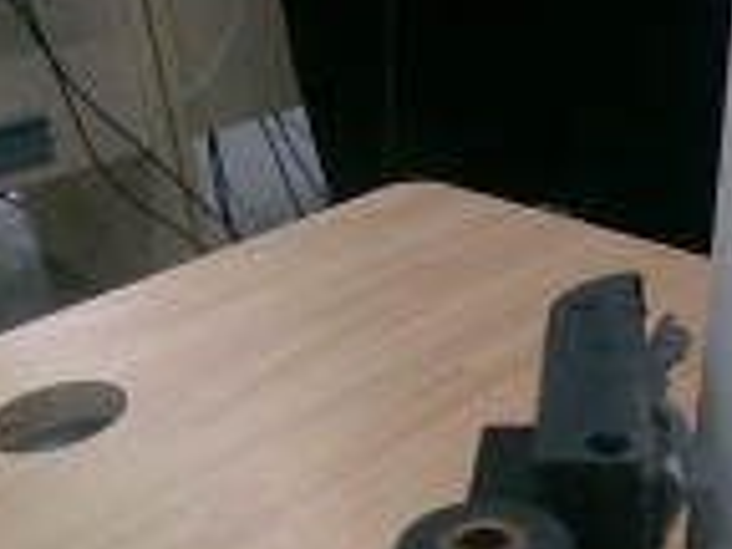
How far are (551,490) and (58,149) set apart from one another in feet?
5.20

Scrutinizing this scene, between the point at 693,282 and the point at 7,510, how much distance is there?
277 millimetres

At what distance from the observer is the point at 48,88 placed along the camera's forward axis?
1.56 metres

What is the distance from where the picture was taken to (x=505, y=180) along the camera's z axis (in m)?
1.58

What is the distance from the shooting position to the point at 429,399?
16.00 inches

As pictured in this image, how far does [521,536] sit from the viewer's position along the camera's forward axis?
0.242ft

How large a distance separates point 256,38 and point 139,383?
132.2cm

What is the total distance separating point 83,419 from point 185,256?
133.6 cm

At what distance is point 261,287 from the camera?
518 mm

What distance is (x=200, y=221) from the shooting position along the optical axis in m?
1.75

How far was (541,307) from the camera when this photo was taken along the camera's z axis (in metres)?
0.46

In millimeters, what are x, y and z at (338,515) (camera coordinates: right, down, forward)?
(-7, 75, 351)

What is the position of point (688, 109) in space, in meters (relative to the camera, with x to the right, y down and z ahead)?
(0.393, -0.203, 1.305)

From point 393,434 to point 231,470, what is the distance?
55 millimetres

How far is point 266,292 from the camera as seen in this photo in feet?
1.67

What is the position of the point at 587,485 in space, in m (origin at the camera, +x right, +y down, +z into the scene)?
(0.016, 0.016, 0.080)

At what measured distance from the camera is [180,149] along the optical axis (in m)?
1.70

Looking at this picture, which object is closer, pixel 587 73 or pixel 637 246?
pixel 637 246

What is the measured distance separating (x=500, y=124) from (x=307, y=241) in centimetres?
102.0
